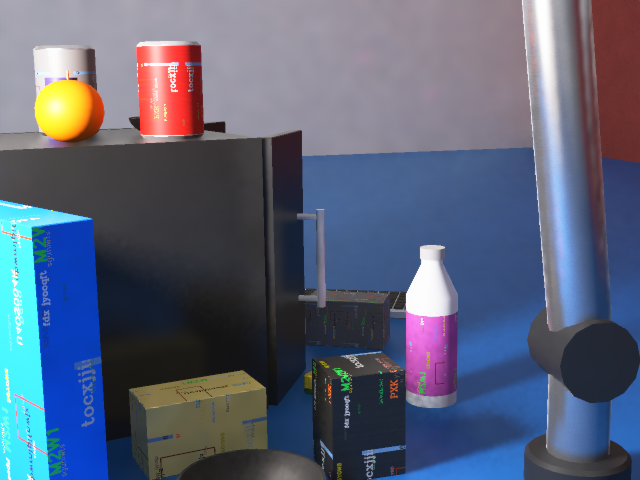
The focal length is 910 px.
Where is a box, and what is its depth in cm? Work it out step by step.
Position in the image: (359, 416)
Edges: (313, 415), (404, 415)
Apparent size = 404 − 313 = 91 px
Real size ≈ 9.5 cm
Depth = focal length × real size / apparent size = 910 × 9.5 / 91 = 95.0 cm
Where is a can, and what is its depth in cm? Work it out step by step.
Position in the image: (170, 89)
Edges: (168, 41), (172, 138)
Apparent size = √((172 − 168)² + (138 − 41)²) = 97 px
Real size ≈ 10.8 cm
Depth = focal length × real size / apparent size = 910 × 10.8 / 97 = 101.3 cm
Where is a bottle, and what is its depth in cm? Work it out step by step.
Position in the image: (431, 333)
Edges: (432, 245), (432, 407)
Apparent size = 407 − 245 = 162 px
Real size ≈ 19.6 cm
Depth = focal length × real size / apparent size = 910 × 19.6 / 162 = 110.1 cm
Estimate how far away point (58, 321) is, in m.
0.737
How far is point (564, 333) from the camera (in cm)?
83.4
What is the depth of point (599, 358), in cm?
82.5
